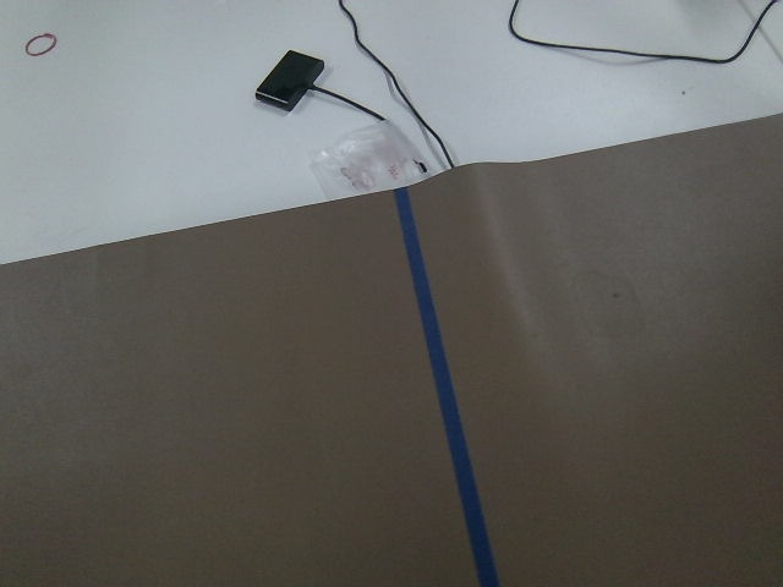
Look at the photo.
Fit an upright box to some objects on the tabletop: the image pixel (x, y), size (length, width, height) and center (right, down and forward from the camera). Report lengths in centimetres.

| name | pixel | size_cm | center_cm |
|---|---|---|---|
| black electronic adapter | [295, 73] | [7.5, 4.4, 1.6] | [-10.9, -22.9, 61.5] |

